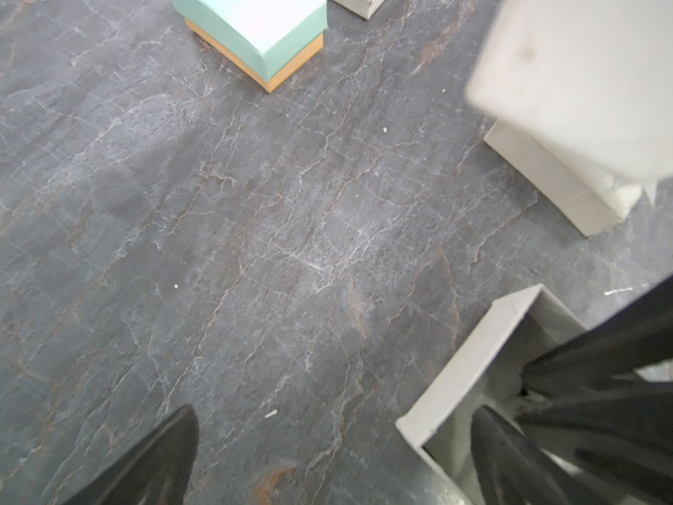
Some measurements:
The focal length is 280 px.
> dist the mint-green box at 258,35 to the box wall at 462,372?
0.18 metres
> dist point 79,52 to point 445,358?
0.27 metres
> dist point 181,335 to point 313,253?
0.07 metres
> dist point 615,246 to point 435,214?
0.09 metres
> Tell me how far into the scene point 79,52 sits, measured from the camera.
0.18 metres
